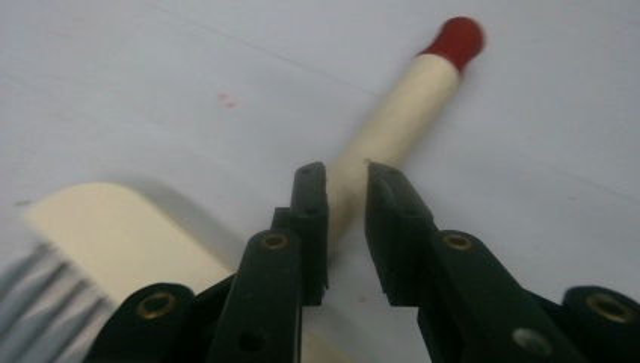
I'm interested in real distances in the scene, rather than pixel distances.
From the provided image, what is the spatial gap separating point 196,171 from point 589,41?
213 mm

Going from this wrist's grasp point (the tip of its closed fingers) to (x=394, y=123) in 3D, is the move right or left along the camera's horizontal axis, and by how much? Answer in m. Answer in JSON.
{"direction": "right", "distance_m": 0.019}

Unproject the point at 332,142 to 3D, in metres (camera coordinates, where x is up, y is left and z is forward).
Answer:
(0.017, -0.006, 0.147)

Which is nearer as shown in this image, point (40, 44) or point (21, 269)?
point (21, 269)

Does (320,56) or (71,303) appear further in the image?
(320,56)

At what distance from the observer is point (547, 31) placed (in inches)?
6.95

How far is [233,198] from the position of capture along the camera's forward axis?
0.445ft

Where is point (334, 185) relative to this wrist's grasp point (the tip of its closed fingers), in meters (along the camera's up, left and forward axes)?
(0.005, 0.004, 0.000)

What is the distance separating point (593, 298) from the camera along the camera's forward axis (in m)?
0.062

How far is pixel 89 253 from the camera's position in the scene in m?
0.124

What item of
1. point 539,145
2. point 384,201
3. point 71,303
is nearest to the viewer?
point 384,201

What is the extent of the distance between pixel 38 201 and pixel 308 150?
11.1 cm

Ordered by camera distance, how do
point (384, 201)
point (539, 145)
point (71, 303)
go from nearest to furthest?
point (384, 201) < point (71, 303) < point (539, 145)

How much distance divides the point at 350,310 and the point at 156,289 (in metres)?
0.079

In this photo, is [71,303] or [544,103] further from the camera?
[544,103]

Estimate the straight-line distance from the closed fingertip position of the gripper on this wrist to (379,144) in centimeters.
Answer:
2.5

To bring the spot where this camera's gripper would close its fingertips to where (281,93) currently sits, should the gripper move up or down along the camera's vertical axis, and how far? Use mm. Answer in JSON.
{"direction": "up", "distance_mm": 48}

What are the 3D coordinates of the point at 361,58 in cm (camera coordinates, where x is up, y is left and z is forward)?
(6.1, -2.1, 16.3)

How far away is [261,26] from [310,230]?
0.128m

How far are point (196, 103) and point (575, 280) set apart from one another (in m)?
0.178

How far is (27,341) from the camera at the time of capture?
0.114 m

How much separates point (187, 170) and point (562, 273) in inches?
6.35

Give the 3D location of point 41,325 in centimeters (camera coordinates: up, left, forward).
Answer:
(-5.1, 9.9, 11.6)

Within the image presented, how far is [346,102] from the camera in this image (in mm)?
154

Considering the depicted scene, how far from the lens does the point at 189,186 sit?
136 millimetres

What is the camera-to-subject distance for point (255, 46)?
161 mm

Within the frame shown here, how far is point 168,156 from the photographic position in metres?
0.140
